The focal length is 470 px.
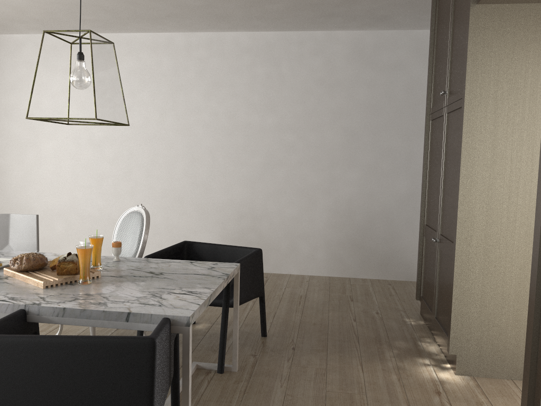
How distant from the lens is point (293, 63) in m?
4.53

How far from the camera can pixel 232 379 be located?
2408 millimetres

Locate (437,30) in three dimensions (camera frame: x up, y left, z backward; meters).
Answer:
(1.21, -1.17, -3.28)

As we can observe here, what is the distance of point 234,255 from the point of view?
291 cm

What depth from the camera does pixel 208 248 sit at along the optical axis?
2.98 m

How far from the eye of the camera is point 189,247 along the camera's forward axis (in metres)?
3.03

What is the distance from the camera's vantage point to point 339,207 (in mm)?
4583

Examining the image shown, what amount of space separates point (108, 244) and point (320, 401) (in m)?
3.39

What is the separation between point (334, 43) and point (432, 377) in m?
3.15

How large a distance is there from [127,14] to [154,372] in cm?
359

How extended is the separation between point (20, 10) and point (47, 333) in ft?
9.32

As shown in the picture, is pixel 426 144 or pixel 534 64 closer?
pixel 534 64

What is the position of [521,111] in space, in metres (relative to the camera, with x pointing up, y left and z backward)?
(0.46, -1.27, -2.37)

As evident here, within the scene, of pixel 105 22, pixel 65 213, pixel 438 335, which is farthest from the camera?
pixel 65 213

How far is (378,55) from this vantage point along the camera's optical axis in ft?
14.5

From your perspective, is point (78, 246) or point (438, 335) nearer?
point (78, 246)

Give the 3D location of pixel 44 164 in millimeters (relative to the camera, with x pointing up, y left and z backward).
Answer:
(406, 2398, -4963)

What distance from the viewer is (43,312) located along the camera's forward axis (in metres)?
1.68

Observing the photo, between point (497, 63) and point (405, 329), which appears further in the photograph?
point (405, 329)

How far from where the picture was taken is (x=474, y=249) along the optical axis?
246cm

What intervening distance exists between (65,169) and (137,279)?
10.9 feet

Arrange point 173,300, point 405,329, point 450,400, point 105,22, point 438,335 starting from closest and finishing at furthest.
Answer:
1. point 173,300
2. point 450,400
3. point 438,335
4. point 405,329
5. point 105,22

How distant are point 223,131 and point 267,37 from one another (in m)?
1.00
